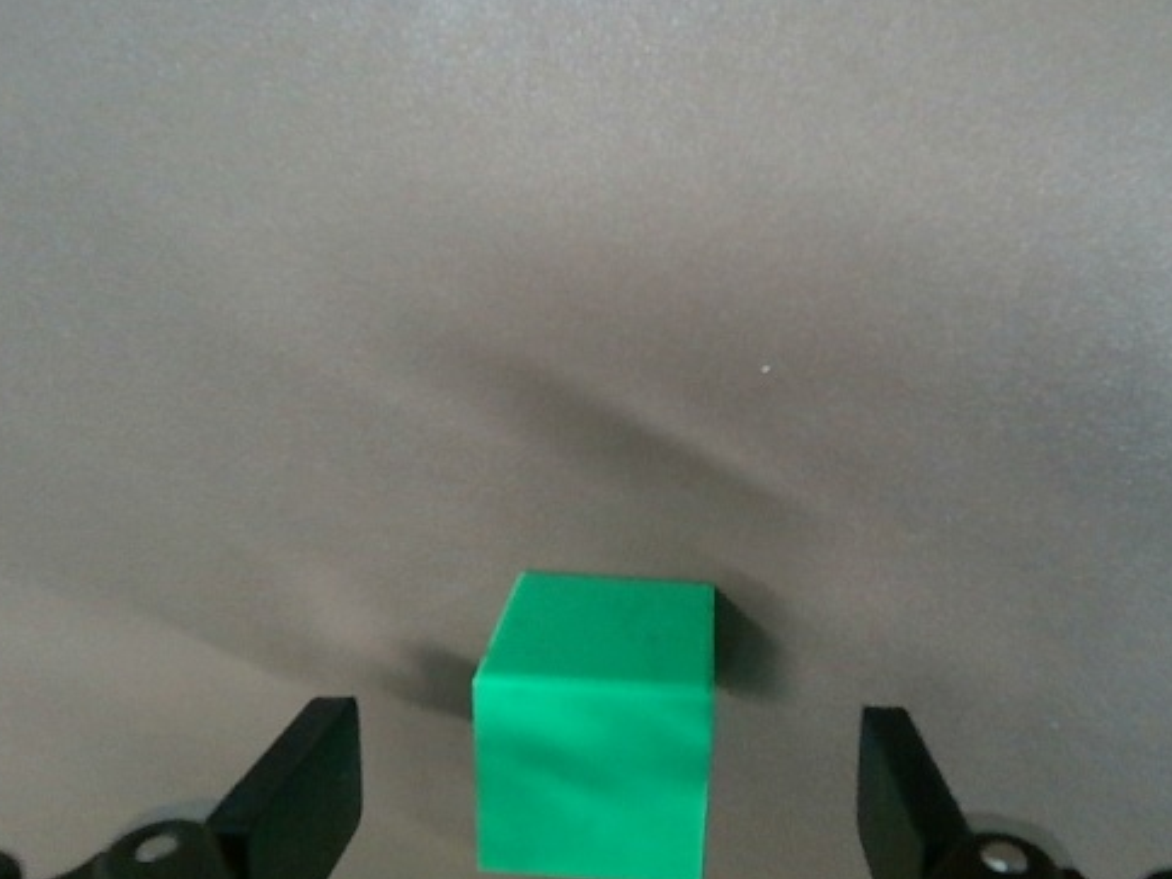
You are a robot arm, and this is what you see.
What would you say the width of the green cube is?
1.3 in
